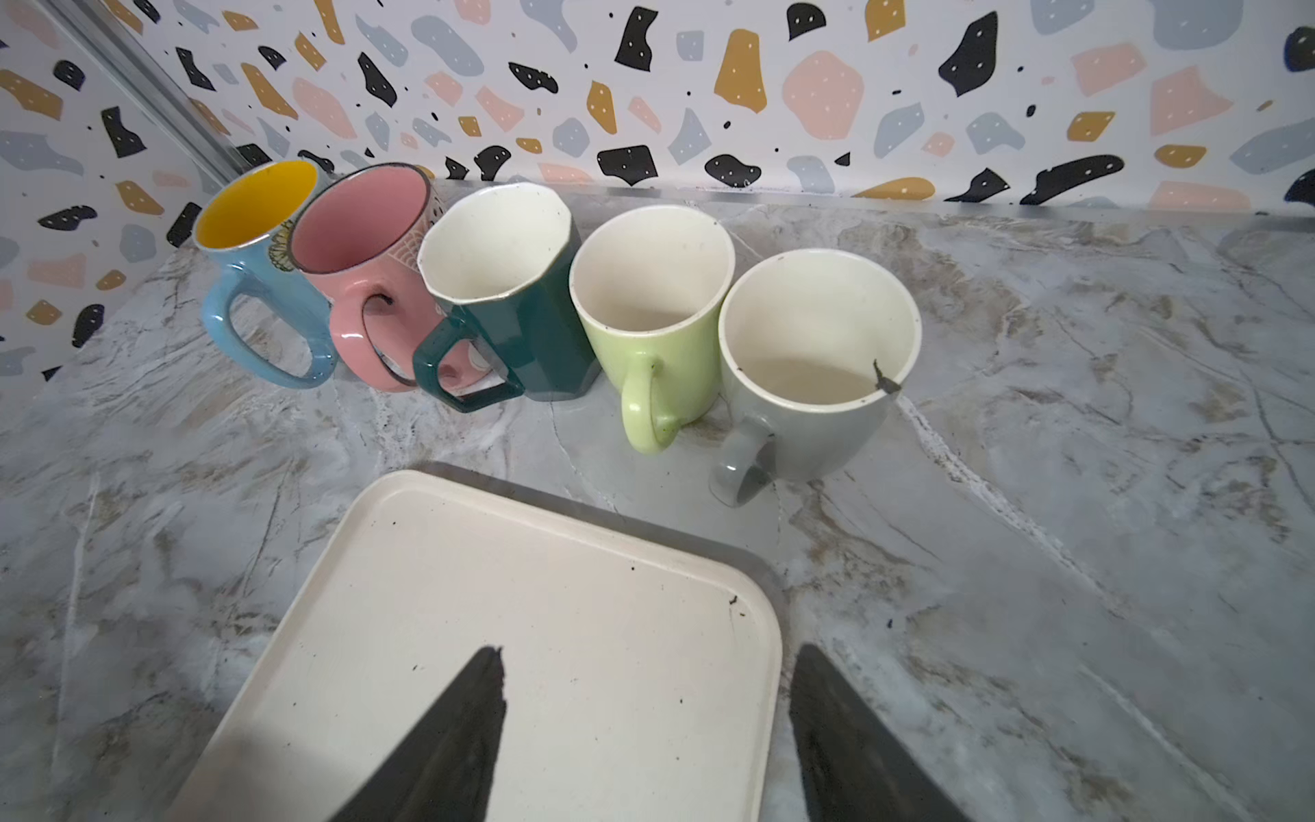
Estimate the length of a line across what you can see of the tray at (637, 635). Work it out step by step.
Physical size ≈ 28.3 cm
Edge pixels: (268, 646), (781, 646)
Size in the image = 781 - 268 = 513 px
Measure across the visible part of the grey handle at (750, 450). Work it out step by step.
Physical size ≈ 3.5 cm
Edge pixels: (732, 506), (760, 420)
Size in the image = √((760 - 732)² + (506 - 420)²) = 90 px
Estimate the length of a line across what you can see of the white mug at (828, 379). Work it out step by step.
Physical size ≈ 6.6 cm
Edge pixels: (722, 374), (901, 384)
Size in the image = √((901 - 722)² + (384 - 374)²) = 179 px
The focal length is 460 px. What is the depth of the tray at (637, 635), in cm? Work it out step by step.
Distance = focal length × physical size / size in the image = 460 × 28.3 / 513 = 25.4 cm
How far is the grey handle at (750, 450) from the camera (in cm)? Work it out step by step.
Distance = focal length × physical size / size in the image = 460 × 3.5 / 90 = 17.9 cm
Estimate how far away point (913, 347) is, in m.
0.18
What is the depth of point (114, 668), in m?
0.28
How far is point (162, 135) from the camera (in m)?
0.54
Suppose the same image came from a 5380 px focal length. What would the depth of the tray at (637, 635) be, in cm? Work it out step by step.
Distance = focal length × physical size / size in the image = 5380 × 28.3 / 513 = 296.8 cm
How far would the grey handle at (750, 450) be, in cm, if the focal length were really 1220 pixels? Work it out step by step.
Distance = focal length × physical size / size in the image = 1220 × 3.5 / 90 = 47.4 cm
